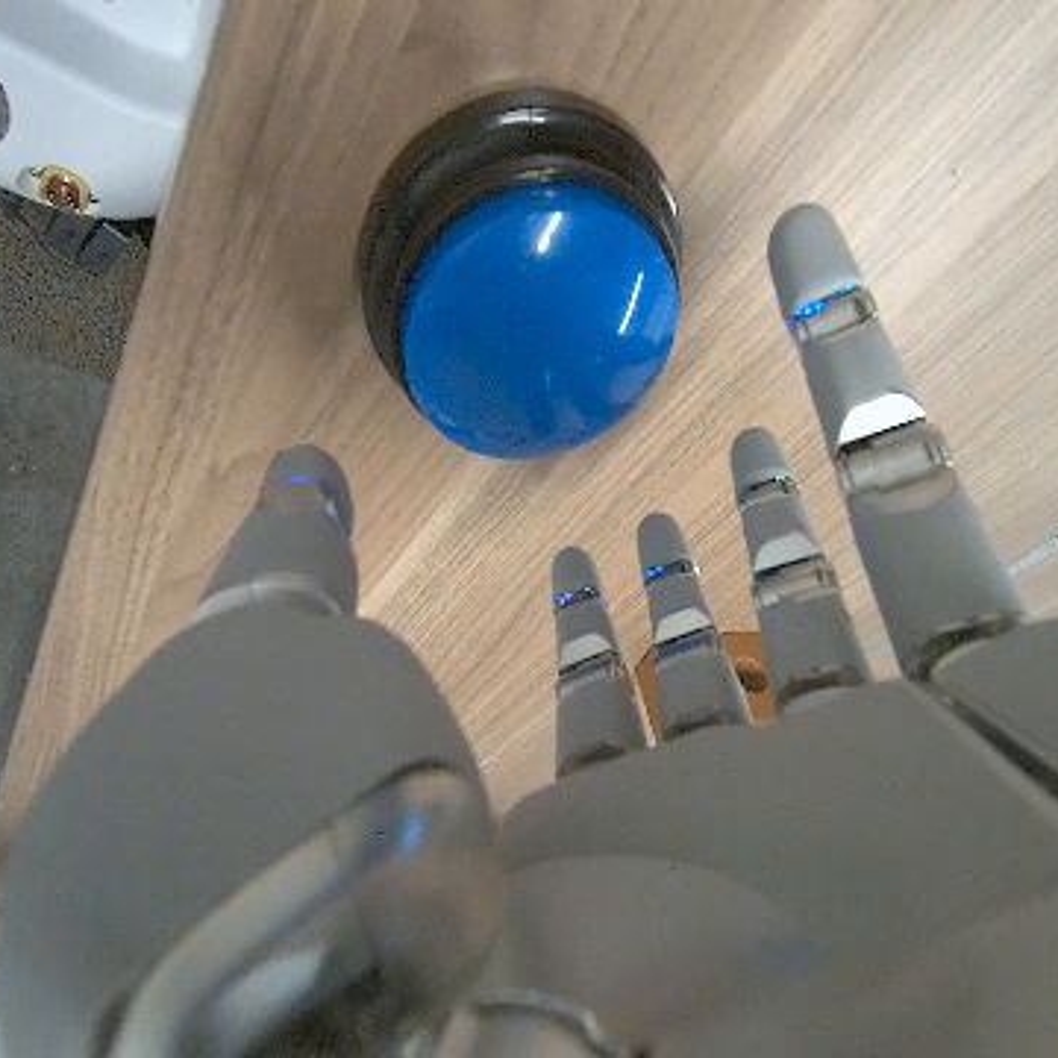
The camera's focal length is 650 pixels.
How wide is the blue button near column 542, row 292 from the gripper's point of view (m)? 0.067
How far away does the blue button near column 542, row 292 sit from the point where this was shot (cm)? 14.9
